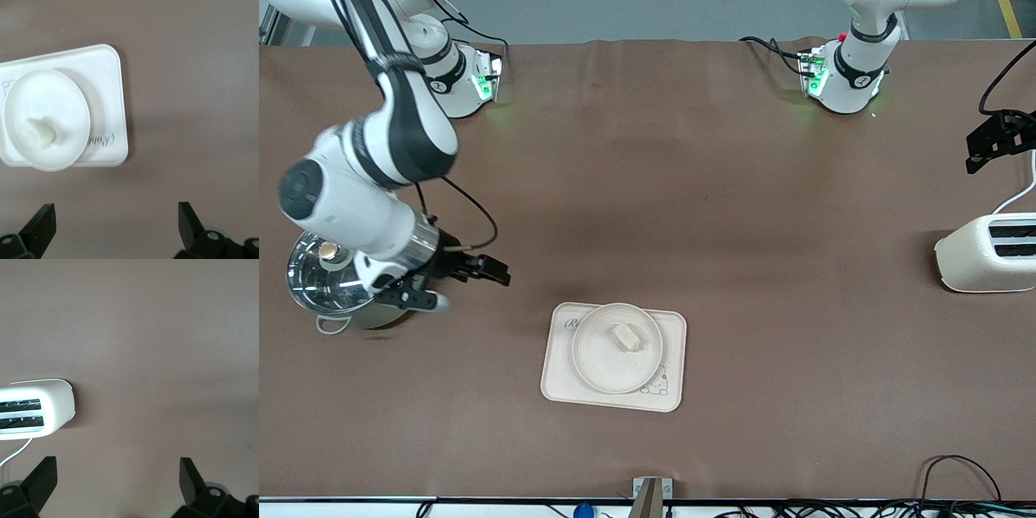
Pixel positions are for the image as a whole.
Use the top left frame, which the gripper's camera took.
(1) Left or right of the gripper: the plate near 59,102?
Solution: Left.
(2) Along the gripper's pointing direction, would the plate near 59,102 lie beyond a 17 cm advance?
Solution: Yep.
